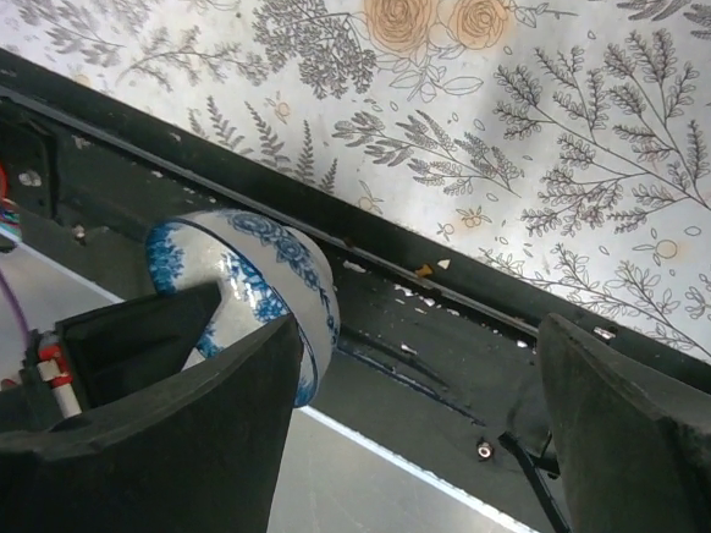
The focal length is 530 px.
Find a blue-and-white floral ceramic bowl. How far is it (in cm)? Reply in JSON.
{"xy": [233, 247], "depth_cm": 22.7}
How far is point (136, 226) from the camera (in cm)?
39.0
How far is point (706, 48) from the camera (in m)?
0.213
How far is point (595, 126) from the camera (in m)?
0.240
